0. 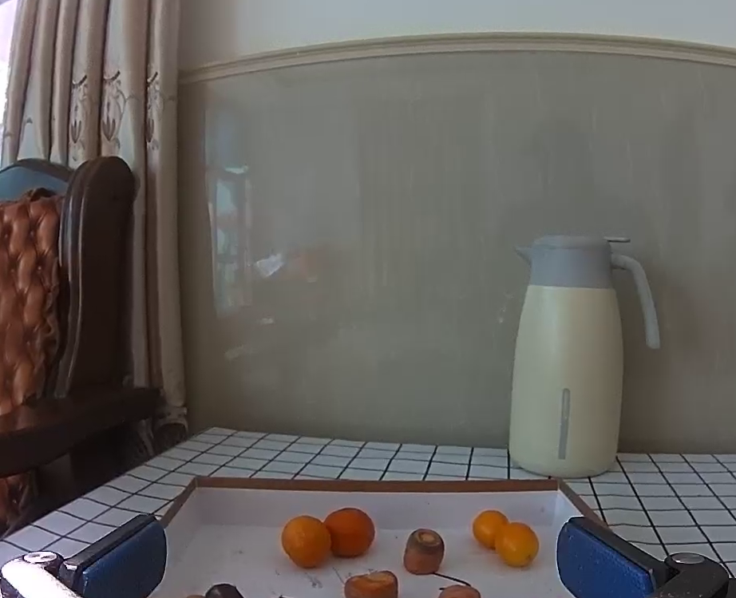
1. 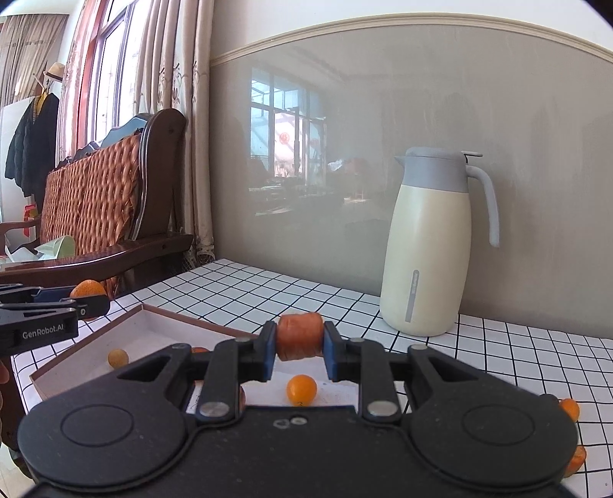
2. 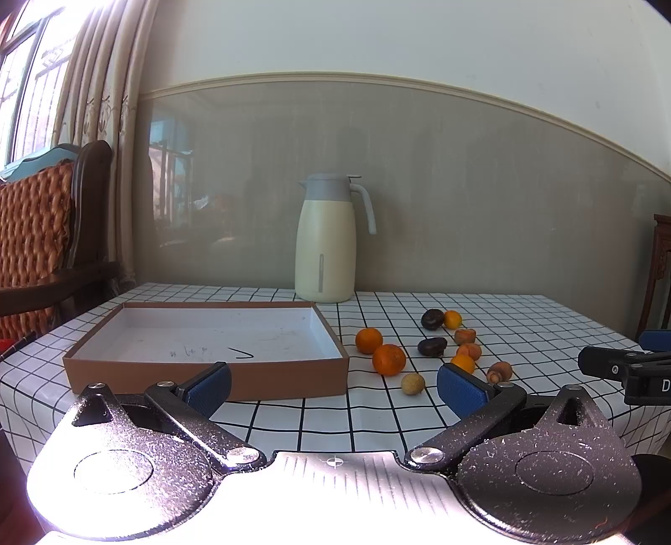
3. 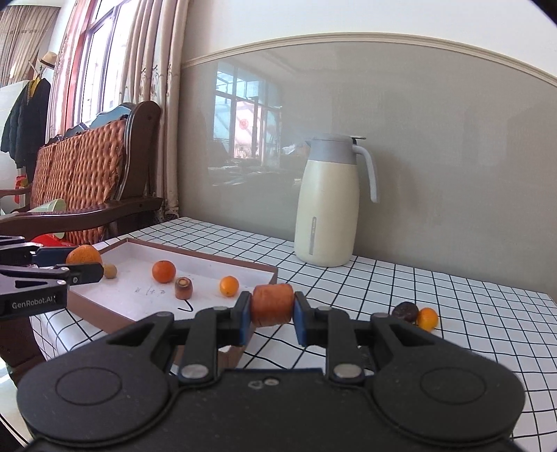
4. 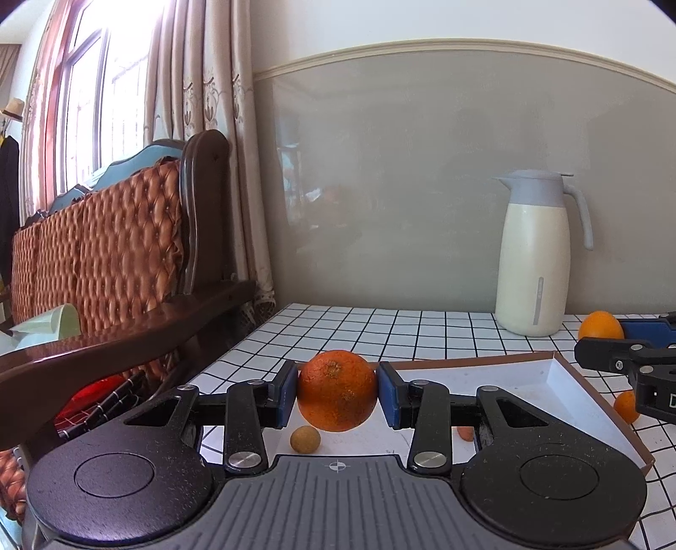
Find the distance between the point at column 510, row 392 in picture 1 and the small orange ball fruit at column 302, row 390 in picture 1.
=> 24.0cm
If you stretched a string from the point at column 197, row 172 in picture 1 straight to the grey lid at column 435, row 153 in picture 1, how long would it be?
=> 58.2cm
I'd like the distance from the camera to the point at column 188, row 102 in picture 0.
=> 89.5cm
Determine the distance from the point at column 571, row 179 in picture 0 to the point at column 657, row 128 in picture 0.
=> 15.1cm
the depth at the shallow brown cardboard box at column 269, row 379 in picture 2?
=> 31.3cm
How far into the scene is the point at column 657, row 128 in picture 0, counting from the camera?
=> 73.5cm
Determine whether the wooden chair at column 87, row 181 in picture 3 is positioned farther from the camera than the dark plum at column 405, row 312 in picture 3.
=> yes
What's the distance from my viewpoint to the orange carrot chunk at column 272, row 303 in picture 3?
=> 12.5cm
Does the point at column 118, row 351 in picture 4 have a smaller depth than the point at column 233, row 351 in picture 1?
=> no
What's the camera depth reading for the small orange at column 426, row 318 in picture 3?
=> 31.6cm
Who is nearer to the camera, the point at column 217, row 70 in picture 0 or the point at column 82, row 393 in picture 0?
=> the point at column 82, row 393 in picture 0
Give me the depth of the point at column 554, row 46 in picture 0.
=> 76.4cm
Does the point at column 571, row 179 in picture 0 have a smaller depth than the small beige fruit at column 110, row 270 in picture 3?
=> no
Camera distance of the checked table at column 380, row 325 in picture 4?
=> 56.4cm
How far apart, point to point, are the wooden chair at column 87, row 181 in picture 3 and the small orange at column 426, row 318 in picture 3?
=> 112.6cm
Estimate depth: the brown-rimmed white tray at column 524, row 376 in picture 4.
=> 32.9cm
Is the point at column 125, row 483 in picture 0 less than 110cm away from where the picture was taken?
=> yes
